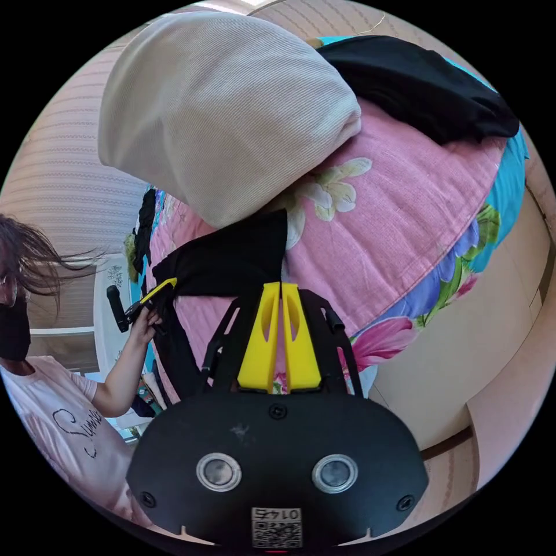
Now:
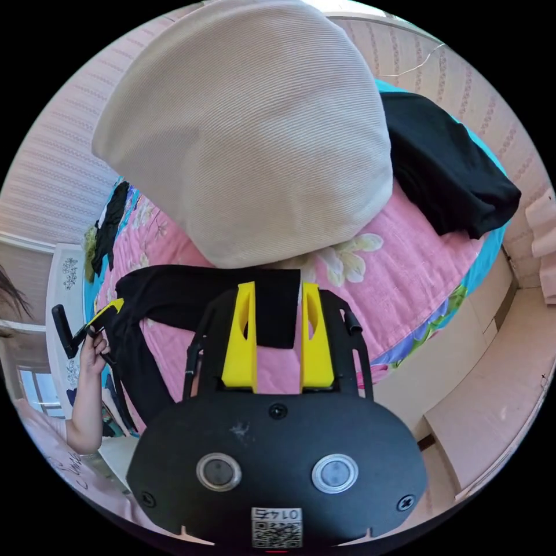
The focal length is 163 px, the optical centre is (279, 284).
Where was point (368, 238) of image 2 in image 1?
[354, 163]
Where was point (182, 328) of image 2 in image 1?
[202, 295]
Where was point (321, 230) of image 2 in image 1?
[284, 159]
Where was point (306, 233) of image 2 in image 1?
[271, 166]
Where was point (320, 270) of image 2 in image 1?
[308, 208]
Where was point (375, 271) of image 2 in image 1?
[368, 194]
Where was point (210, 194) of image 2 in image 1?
[186, 161]
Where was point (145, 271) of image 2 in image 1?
[173, 254]
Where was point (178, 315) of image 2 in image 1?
[197, 285]
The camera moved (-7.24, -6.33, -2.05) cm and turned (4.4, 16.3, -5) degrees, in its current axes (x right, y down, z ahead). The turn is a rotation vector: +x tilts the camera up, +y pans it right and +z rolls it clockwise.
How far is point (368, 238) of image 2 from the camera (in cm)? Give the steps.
Same point in image 1: (354, 163)
Lens distortion: too large to triangulate
Depth by eye ≈ 20.8 cm
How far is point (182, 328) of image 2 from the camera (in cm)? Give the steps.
Same point in image 1: (202, 295)
Lens distortion: too large to triangulate
Depth by eye ≈ 31.8 cm
